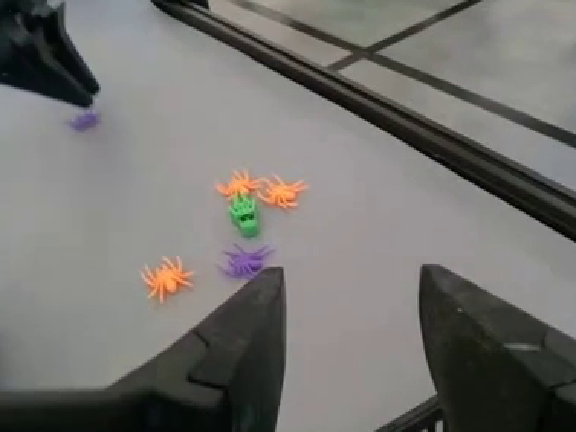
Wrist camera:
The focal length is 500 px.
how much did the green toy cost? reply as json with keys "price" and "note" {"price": null, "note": "can't tell the price from a photo"}
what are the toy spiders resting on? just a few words a flat grey surface
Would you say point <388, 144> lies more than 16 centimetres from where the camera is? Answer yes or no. Yes.
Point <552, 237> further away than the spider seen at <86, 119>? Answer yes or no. No.
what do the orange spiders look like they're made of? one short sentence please they look like they're made of plastic.
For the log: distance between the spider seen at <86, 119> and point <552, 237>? 38.8 centimetres.
